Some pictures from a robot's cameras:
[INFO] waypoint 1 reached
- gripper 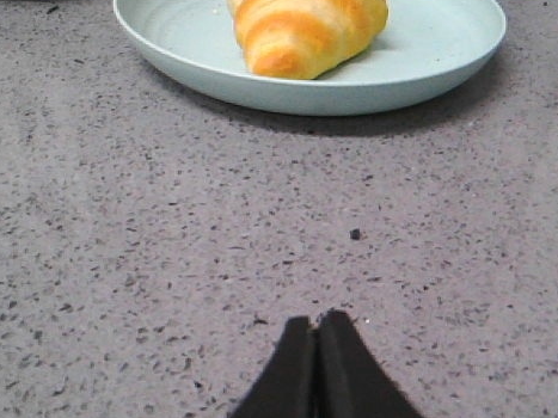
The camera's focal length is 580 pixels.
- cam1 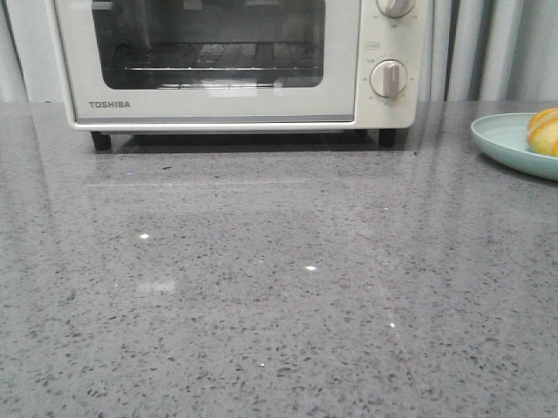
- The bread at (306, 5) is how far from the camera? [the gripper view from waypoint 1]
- 27.4 centimeters.
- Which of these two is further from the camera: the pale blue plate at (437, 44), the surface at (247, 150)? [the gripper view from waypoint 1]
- The pale blue plate at (437, 44).
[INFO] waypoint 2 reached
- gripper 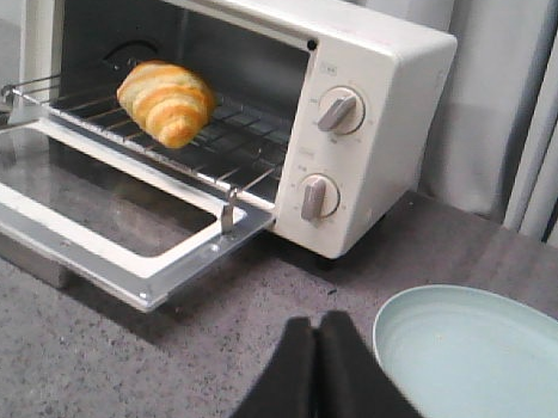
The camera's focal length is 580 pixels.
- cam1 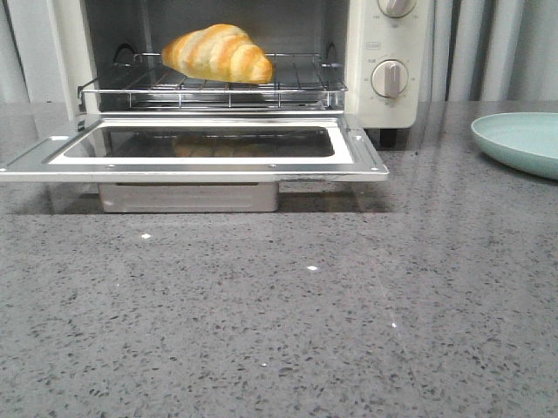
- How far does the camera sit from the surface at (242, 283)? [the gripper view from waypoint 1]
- 18.3 centimeters.
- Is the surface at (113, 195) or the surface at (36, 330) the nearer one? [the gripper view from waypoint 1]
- The surface at (36, 330).
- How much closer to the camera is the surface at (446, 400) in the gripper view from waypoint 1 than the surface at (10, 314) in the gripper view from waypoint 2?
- 23.9 centimeters.
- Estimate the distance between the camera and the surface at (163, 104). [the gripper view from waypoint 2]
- 50.8 centimeters.
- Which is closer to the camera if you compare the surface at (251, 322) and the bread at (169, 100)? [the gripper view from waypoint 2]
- The surface at (251, 322).
